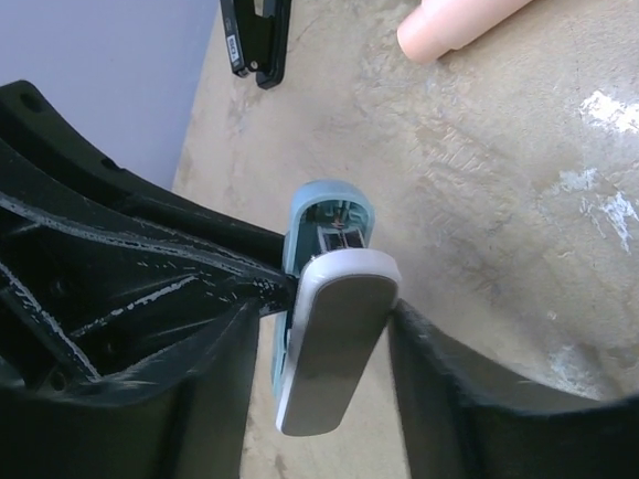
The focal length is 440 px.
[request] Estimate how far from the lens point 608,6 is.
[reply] around 16.2 cm
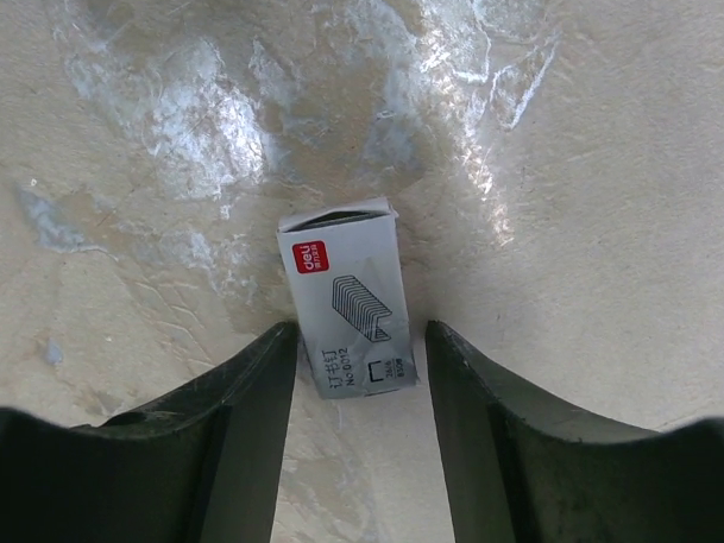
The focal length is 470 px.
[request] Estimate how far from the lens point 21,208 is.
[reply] around 13.4 cm
